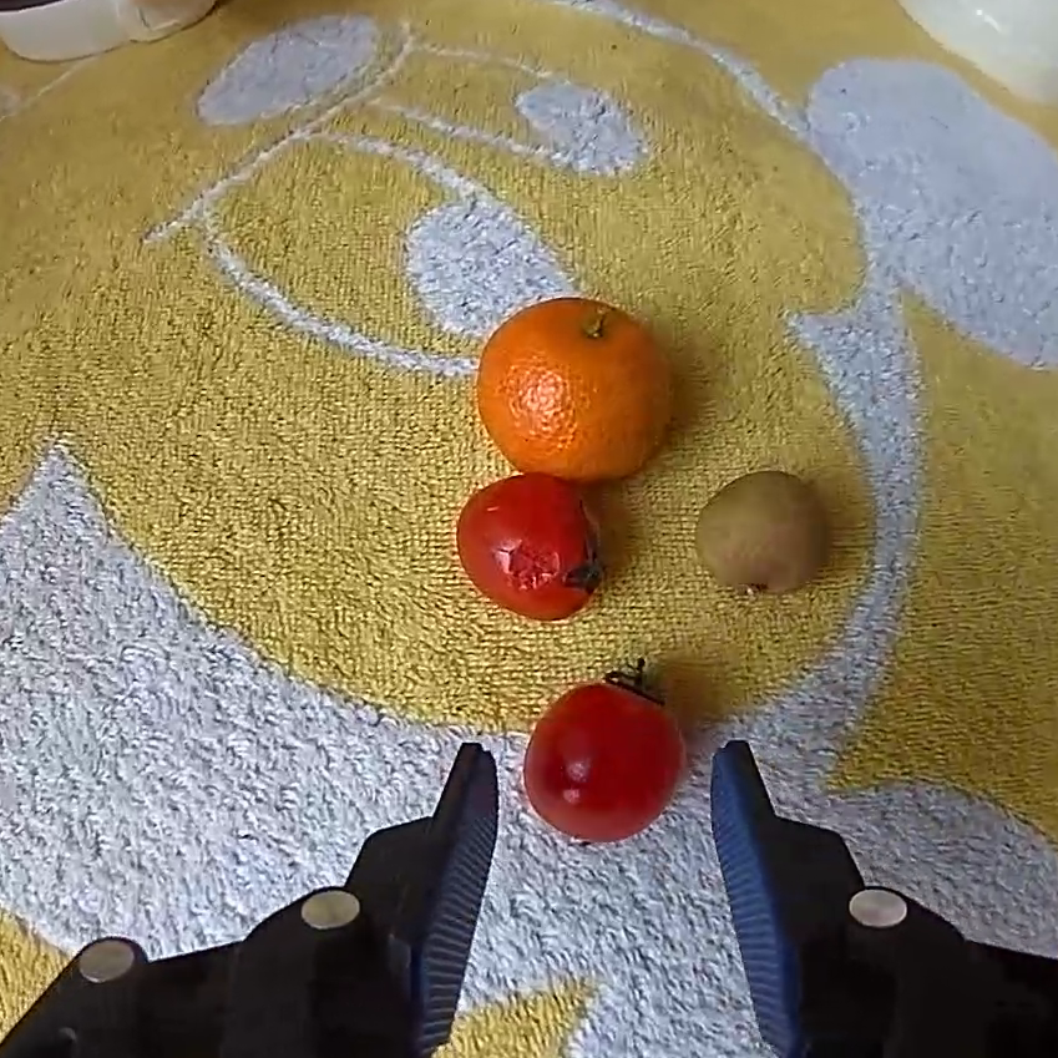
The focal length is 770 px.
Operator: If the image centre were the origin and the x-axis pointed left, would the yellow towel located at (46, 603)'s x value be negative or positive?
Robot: positive
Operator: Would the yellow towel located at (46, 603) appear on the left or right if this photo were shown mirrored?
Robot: right
